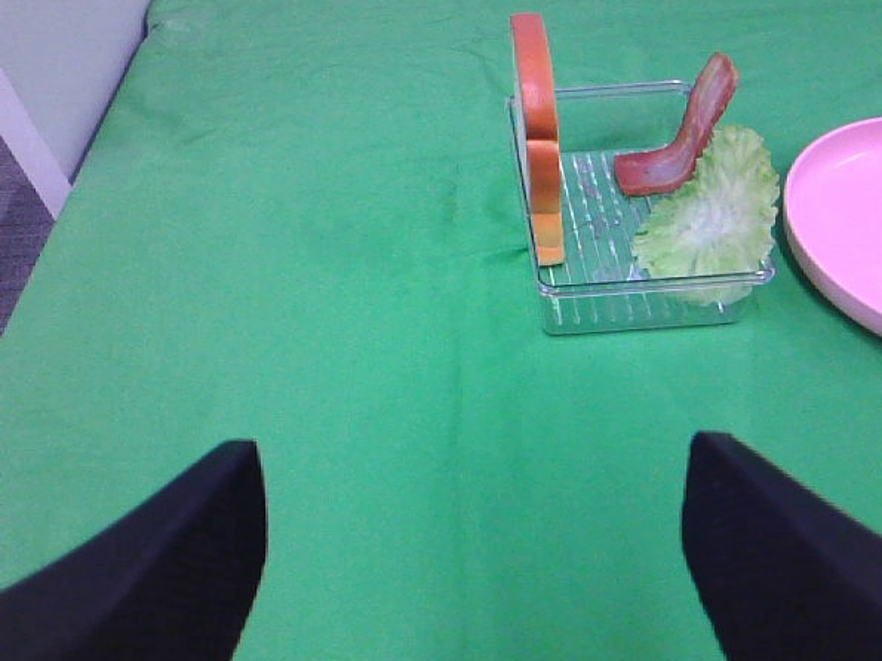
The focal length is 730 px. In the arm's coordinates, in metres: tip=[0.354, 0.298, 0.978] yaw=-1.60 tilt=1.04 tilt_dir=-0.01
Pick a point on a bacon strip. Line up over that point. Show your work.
Bacon strip: at (657, 171)
Spot straight below the gripper: below the image
Offset right in the image ≈ 0.133 m
Offset up in the image ≈ 0.352 m
Image right, in the arm's axes = (cos(yaw), sin(yaw)) = (cos(-1.60), sin(-1.60)) = (-0.029, -1.000)
Image up, in the arm's axes = (-sin(yaw), cos(yaw)) = (1.000, -0.029)
Move = offset right · image right + offset up · image up = 0.133 · (-0.029, -1.000) + 0.352 · (1.000, -0.029) = (0.348, -0.143) m
New position = tip + move = (0.354, 0.298) + (0.348, -0.143) = (0.702, 0.155) m
Distance to move = √(0.348² + (-0.143)²) = 0.376 m
Lined up already (within 0.02 m)? 0.376 ≥ 0.02, so no
